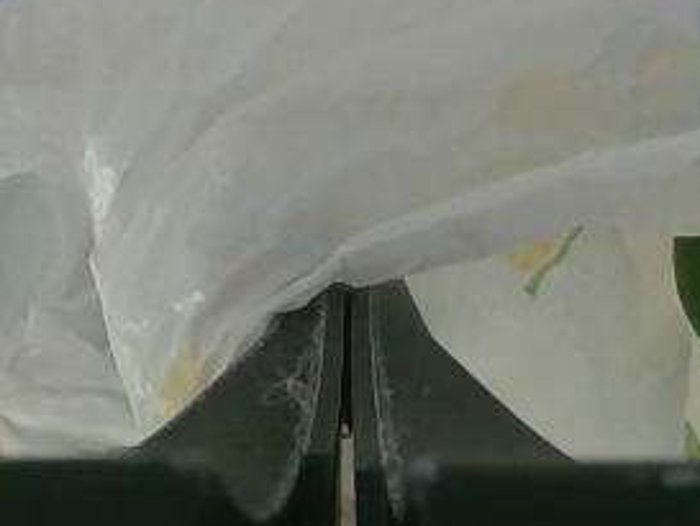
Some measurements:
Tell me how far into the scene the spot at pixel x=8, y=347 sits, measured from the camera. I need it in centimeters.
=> 16.9
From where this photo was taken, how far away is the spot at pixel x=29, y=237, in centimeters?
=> 16.5
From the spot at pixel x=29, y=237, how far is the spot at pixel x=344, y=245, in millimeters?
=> 63
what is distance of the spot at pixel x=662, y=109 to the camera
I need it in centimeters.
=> 16.7
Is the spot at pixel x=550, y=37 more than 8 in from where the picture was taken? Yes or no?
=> no
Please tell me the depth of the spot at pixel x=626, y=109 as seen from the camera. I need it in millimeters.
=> 164
